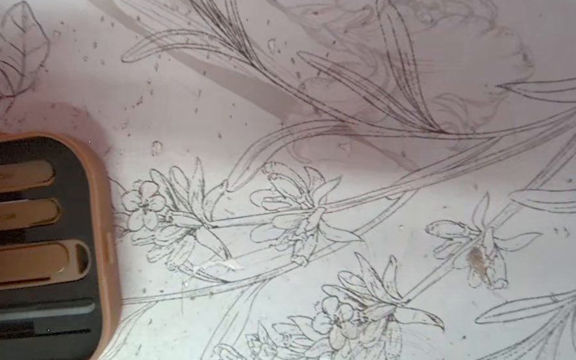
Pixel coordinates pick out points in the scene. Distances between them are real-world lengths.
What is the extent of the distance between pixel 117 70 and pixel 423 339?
7.12 inches

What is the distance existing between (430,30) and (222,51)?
9.2cm

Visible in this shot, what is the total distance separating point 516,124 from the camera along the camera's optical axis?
21.3cm

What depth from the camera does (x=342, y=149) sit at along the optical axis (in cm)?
20.7

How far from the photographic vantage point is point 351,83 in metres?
0.21

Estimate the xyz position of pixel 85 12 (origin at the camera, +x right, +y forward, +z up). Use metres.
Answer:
(-0.097, 0.194, 0.075)

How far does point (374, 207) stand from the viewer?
0.21 m

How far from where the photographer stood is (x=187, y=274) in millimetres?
203

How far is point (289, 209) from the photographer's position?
0.675ft

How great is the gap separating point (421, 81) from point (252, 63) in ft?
0.24

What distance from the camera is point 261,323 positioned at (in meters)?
0.21

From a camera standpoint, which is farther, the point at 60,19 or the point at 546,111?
the point at 546,111

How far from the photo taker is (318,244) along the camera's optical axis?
0.681 ft

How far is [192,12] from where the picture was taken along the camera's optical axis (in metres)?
0.20

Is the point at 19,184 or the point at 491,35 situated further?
the point at 491,35

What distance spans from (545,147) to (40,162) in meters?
0.22

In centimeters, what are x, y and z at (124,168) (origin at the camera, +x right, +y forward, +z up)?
(-7.9, 19.9, 0.5)

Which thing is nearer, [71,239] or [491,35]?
[71,239]

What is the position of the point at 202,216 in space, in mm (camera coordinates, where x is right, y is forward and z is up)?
(-41, 203, -16)

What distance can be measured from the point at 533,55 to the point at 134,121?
0.584 ft

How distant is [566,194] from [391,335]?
94mm
